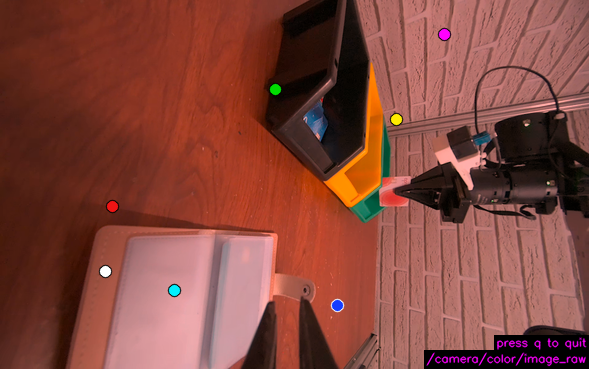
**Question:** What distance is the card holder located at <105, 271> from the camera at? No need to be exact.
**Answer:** 11 cm

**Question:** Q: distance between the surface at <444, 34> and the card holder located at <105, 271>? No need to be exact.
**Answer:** 75 cm

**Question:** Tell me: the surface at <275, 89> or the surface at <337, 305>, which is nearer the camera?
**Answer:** the surface at <275, 89>

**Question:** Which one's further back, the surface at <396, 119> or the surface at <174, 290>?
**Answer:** the surface at <396, 119>

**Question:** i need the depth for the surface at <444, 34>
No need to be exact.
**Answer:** 52 cm

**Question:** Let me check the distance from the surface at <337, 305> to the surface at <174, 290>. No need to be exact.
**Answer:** 35 cm

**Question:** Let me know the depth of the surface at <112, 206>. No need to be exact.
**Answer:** 12 cm

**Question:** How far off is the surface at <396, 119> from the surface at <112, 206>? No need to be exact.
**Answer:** 94 cm

